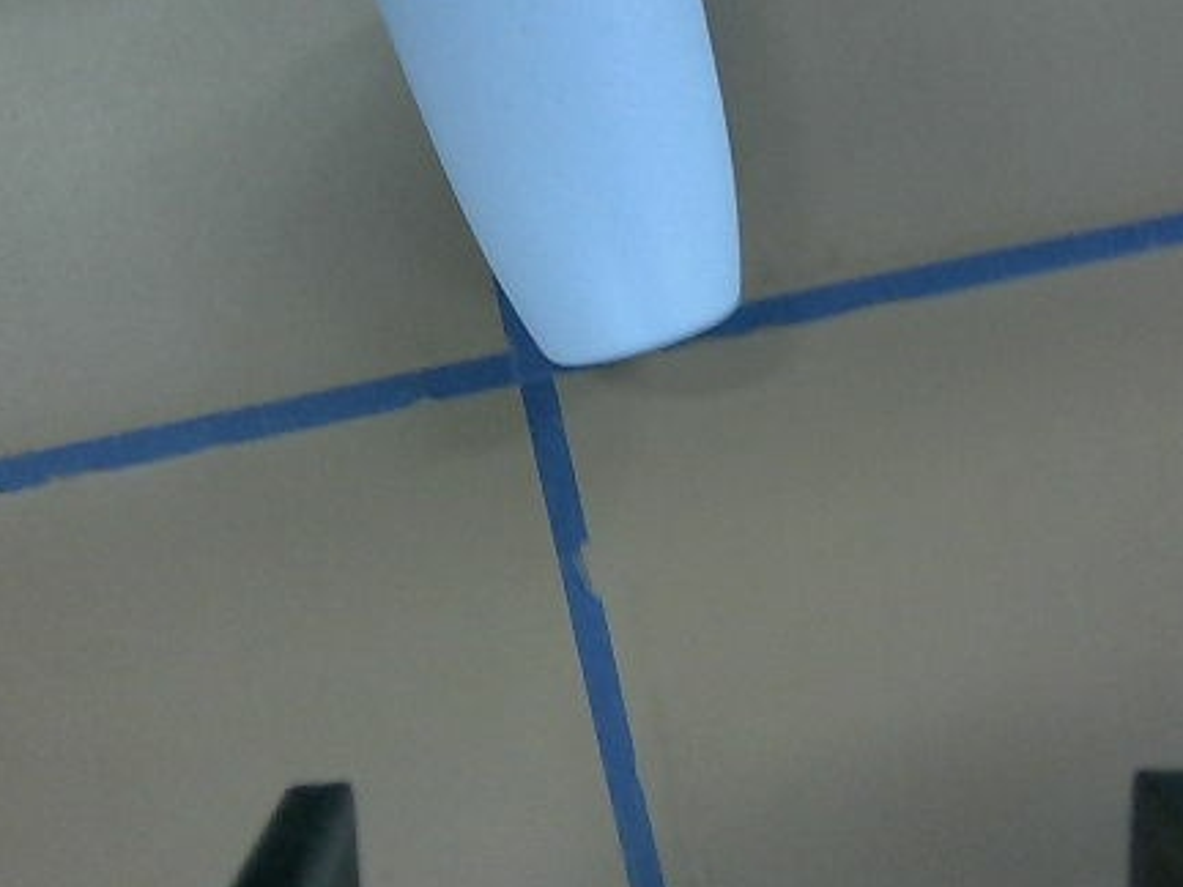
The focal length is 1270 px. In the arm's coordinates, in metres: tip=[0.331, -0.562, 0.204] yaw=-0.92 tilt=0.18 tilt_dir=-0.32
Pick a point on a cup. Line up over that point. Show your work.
Cup: at (570, 113)
Where the gripper would land: (587, 549)
Offset right in the image ≈ -0.008 m
Offset up in the image ≈ 0.112 m
Image right, in the arm's axes = (cos(yaw), sin(yaw)) = (cos(-0.92), sin(-0.92)) = (0.606, -0.796)
Image up, in the arm's axes = (-sin(yaw), cos(yaw)) = (0.796, 0.606)
Move = offset right × image right + offset up × image up = -0.008 × (0.606, -0.796) + 0.112 × (0.796, 0.606) = (0.084, 0.074) m
New position = tip + move = (0.331, -0.562) + (0.084, 0.074) = (0.415, -0.488) m
Length of the move = √(0.084² + 0.074²) = 0.112 m
Already lined up (within 0.02 m)? 0.112 ≥ 0.02, so no
